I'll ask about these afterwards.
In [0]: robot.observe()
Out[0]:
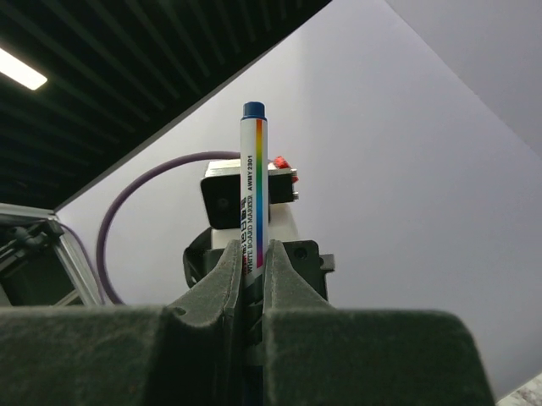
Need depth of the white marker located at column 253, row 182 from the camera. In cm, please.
12.1cm

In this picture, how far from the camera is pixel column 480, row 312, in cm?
70.0cm

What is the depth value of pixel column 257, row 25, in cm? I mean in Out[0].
342.2cm

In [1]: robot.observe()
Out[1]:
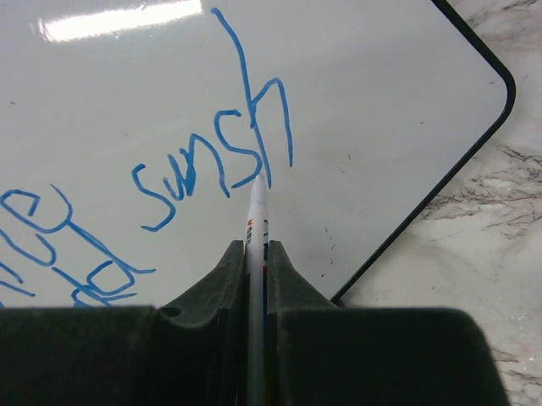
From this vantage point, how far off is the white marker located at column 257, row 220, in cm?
15.2cm

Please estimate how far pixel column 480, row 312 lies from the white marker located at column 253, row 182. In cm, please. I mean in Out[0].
77.0cm

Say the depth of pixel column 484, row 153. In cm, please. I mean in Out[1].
25.3cm

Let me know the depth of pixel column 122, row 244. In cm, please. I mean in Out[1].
23.7cm

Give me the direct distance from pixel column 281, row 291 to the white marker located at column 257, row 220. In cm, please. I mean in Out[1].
6.7cm

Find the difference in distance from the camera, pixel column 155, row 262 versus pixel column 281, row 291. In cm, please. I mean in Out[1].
15.9cm

